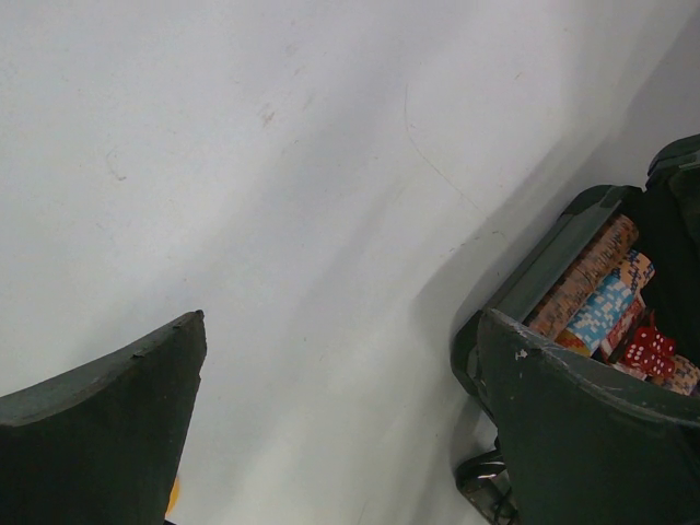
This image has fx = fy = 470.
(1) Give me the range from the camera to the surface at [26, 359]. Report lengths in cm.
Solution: The camera is 25.0 cm from the surface at [26, 359].
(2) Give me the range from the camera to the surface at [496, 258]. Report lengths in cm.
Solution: It's roughly 39.2 cm from the lens.
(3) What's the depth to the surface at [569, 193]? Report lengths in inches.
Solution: Estimated at 16.6 in.
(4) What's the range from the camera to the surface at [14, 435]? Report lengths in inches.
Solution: Somewhere near 2.5 in.
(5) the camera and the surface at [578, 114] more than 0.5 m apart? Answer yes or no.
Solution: No.
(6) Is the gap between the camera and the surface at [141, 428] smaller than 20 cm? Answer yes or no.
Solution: Yes.
